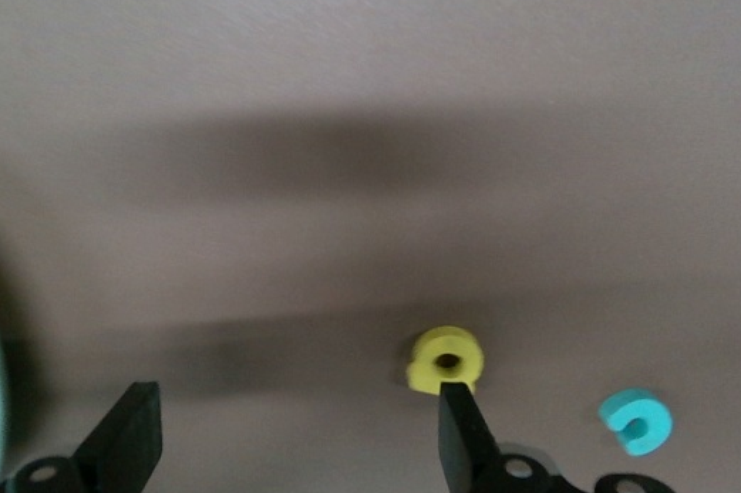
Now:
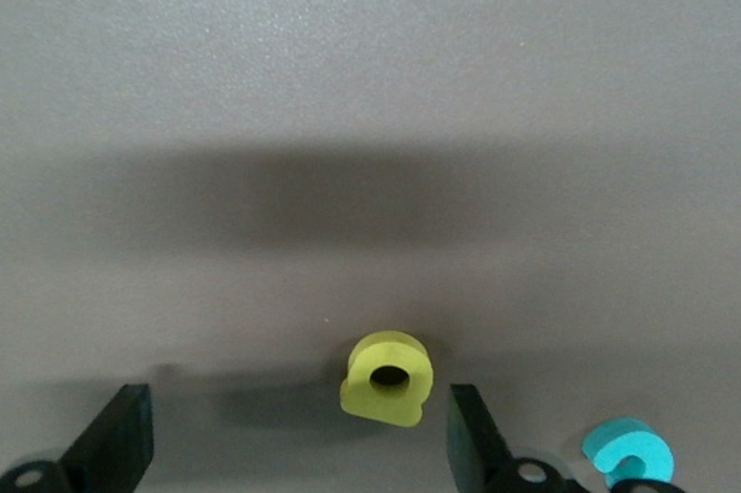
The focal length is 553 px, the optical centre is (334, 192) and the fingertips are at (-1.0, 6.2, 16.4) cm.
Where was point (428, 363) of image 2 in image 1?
[478, 350]
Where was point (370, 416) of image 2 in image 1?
[433, 392]
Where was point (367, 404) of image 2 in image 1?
[430, 383]
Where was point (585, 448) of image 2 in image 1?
[600, 411]
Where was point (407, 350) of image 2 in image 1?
[461, 341]
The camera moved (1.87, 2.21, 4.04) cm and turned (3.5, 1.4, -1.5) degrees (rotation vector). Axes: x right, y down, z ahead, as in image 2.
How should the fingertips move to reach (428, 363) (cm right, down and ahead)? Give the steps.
In image 1: (478, 350)
Lens distortion: small
Corrected for the turn = (478, 350) rotated by (-3.5, -1.4, 1.5) degrees = (462, 390)
Shift in x = 462 − 428 = 34 px
Pixels from centre = 462 − 334 = 128 px
Depth = (focal length × move right − pixels from centre × move ahead) ÷ shift = (553 × 1.87 − 128 × 4.04) ÷ 34 = (1034.11 − 517.12) ÷ 34 = 516.99 ÷ 34 = 15.2 cm
Right of the camera = (x − centre x) × depth ÷ focal length = (428 − 334) × 15.2 ÷ 553 = 2.6 cm
Down from the camera = (y − centre y) × depth ÷ focal length = (363 − 192) × 15.2 ÷ 553 = 4.7 cm
Offset = (right, down, depth) − fingertips = (2.6, 4.7, 15.2) − (-1.0, 6.2, 16.4) = (3.6, -1.5, -1.2) cm
Is that point where the fingertips would close? maybe
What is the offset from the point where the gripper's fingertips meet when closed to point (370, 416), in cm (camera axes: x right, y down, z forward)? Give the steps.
In image 1: (433, 392)
Lens distortion: small
Corrected for the turn = (433, 392) rotated by (-3.5, -1.4, 1.5) degrees = (416, 433)
Shift in x = 416 − 370 = 46 px
Pixels from centre = 416 − 334 = 82 px
Depth = (focal length × move right − pixels from centre × move ahead) ÷ shift = (553 × 1.87 − 82 × 4.04) ÷ 46 = (1034.11 − 331.28) ÷ 46 = 702.83 ÷ 46 = 15.3 cm
Right of the camera = (x − centre x) × depth ÷ focal length = (370 − 334) × 15.3 ÷ 553 = 1.0 cm
Down from the camera = (y − centre y) × depth ÷ focal length = (416 − 192) × 15.3 ÷ 553 = 6.2 cm
Offset = (right, down, depth) − fingertips = (1.0, 6.2, 15.3) − (-1.0, 6.2, 16.4) = (2.0, 0.0, -1.1) cm
Is that point where the fingertips would close? maybe
